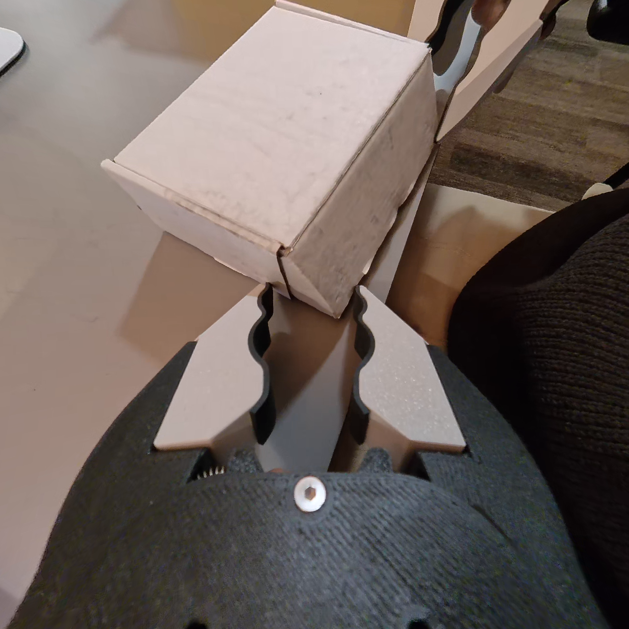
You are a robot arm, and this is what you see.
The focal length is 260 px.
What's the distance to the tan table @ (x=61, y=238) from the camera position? Depth: 17.8 cm.
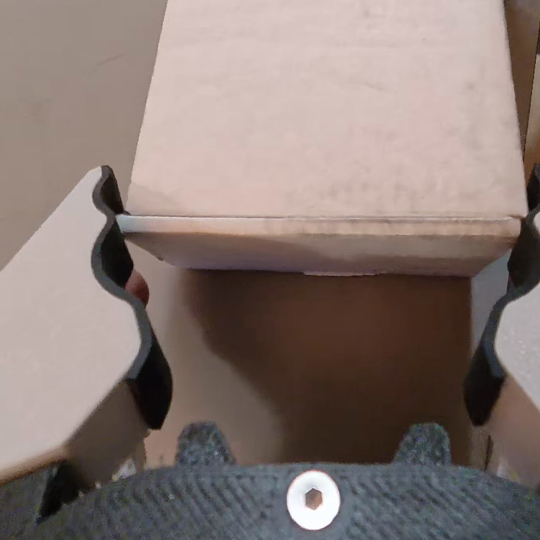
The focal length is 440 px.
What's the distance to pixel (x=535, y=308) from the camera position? Depth: 7.7 cm.
